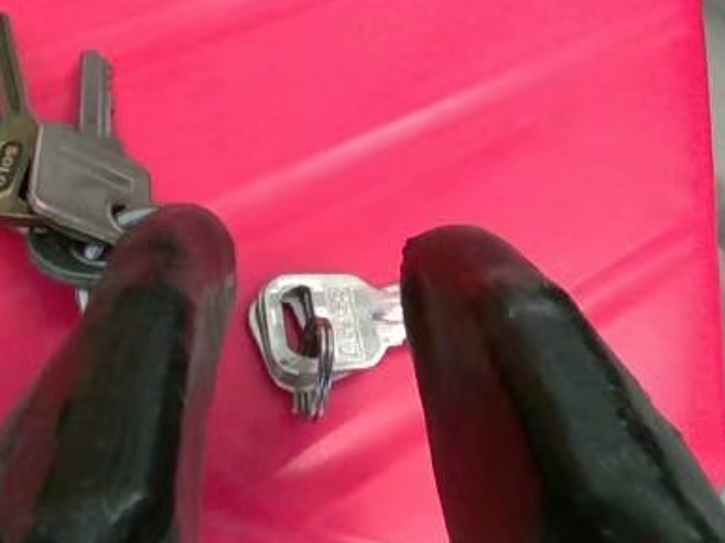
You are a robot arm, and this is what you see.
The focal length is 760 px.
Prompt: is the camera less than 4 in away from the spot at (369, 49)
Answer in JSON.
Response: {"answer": false}

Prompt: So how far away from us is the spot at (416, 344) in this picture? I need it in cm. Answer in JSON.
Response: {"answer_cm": 10.2}

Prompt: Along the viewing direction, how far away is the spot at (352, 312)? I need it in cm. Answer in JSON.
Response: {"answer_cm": 13.1}

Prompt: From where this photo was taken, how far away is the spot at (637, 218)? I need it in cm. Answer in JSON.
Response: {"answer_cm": 16.2}

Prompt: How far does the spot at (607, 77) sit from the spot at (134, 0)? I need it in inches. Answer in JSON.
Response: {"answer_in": 4.2}

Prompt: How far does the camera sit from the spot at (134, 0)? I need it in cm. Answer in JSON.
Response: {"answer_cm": 15.4}

